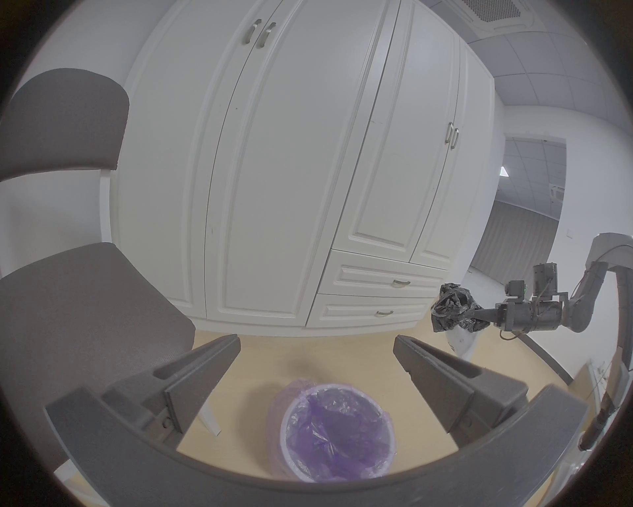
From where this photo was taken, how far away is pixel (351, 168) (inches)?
19.3
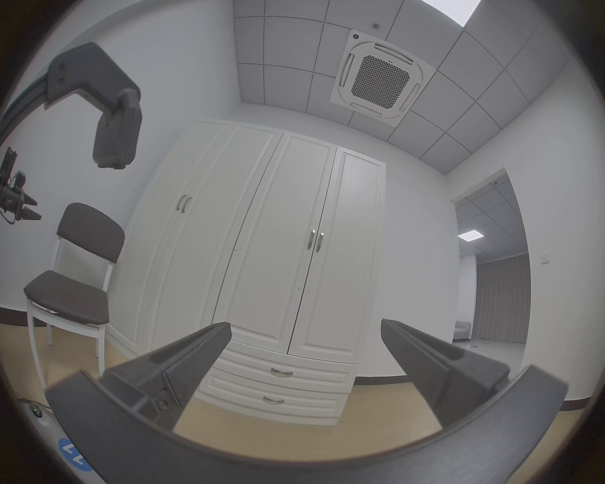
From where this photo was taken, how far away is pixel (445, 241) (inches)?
67.1
